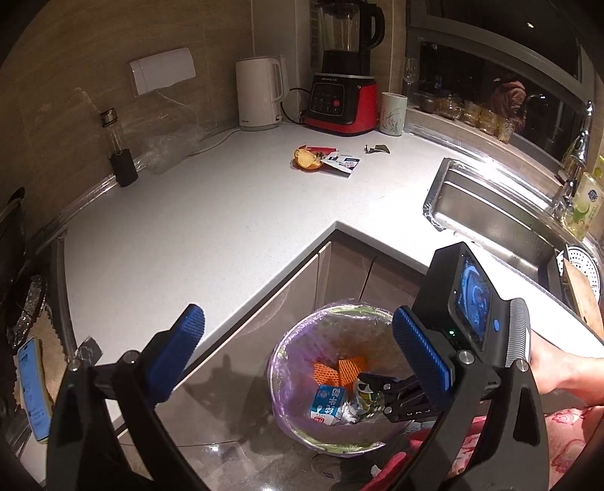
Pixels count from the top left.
In this image, which is closer: the counter at [226, 211] or the point at [264, 98]?

counter at [226, 211]

In this image, which is closer: the point at [333, 271] or the point at [459, 200]?

point at [333, 271]

In this image, which is closer: the point at [428, 262] or the point at [236, 64]?

point at [428, 262]

In this image, which is closer: the point at [244, 162] or the point at [339, 215]?

point at [339, 215]

What's the 3D distance the point at [236, 64] to the counter at [226, 211] in centimetres? Number only.

55.2

need distance the point at [333, 271] to the point at [264, 98]
[centimetres] Number only.

57.0

